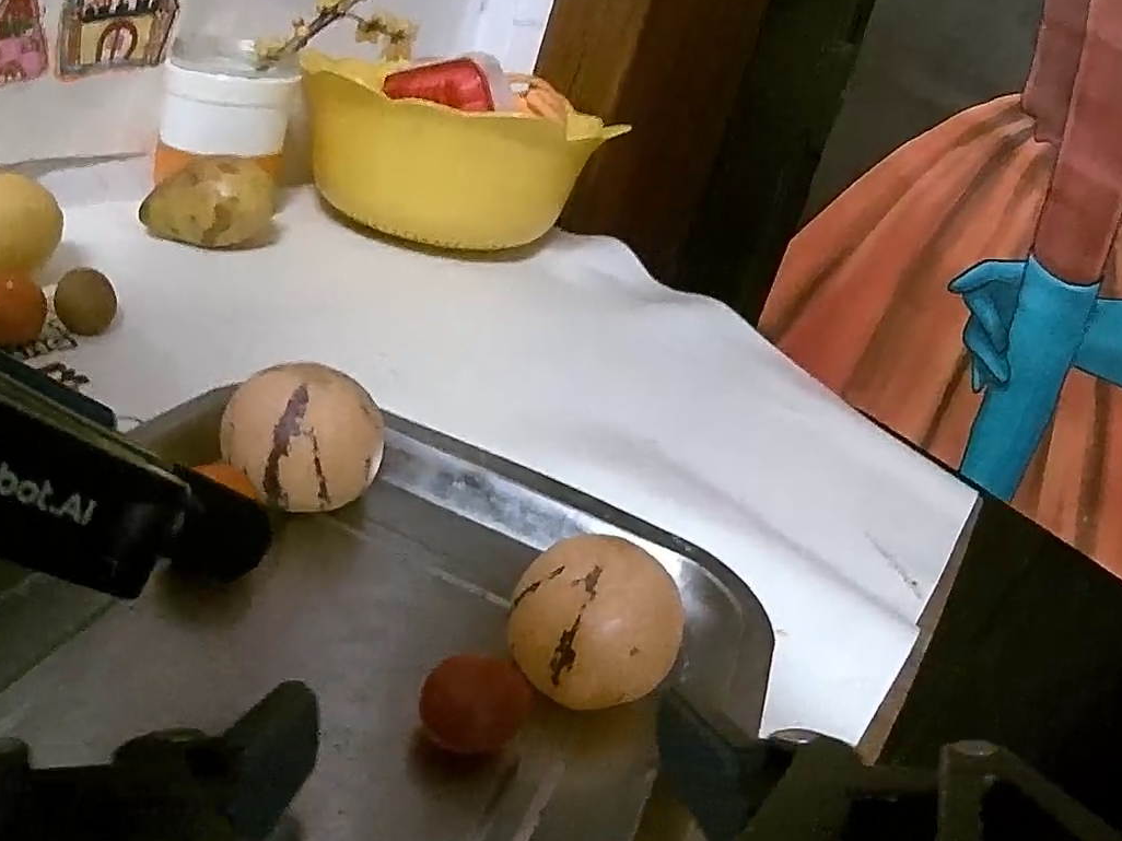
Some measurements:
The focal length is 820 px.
(1) Tell me the distance from the camera to the brown fruit near 475,708.
1) 18.0 centimeters
2) 12.7 centimeters
3) 35.9 centimeters
4) 25.4 centimeters
Solution: 1) 18.0 centimeters
(2) Tell me how wide the brown fruit near 475,708 is. (in cm)
Solution: 2.5 centimeters
